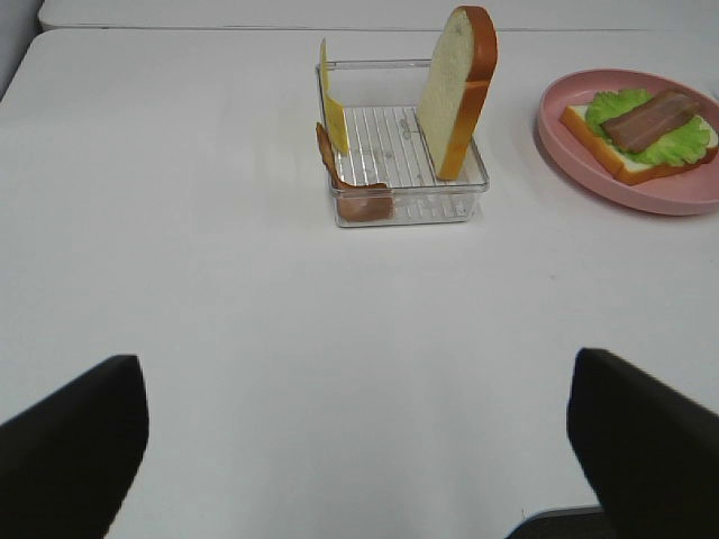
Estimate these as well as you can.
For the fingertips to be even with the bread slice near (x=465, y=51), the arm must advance 38 cm.
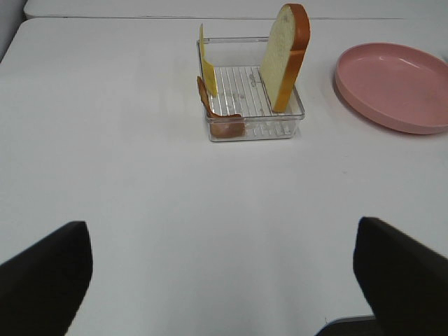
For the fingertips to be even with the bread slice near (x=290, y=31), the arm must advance 38 cm.
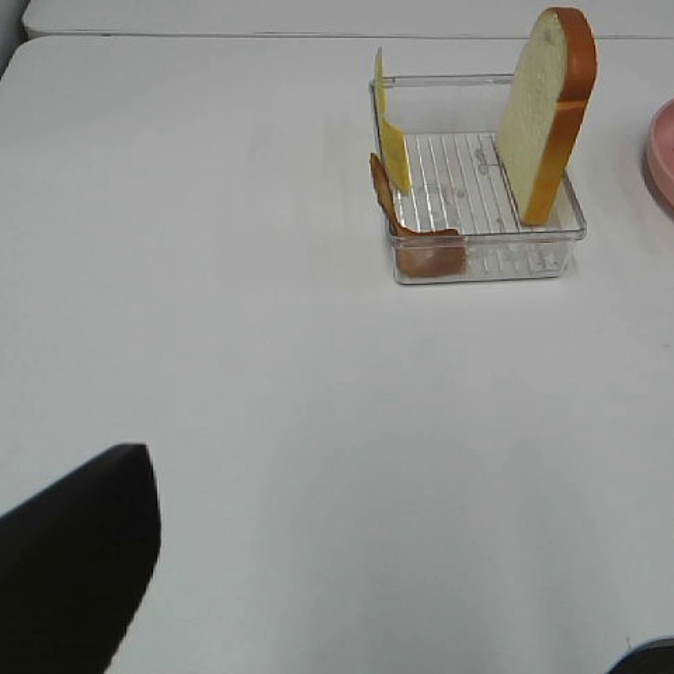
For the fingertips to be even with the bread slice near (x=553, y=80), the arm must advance 38 cm.
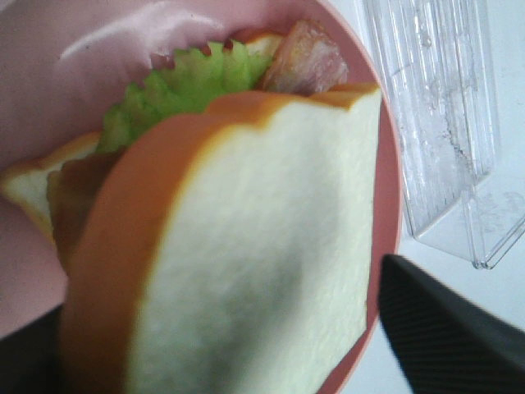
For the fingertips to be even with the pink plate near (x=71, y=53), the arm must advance 4 cm.
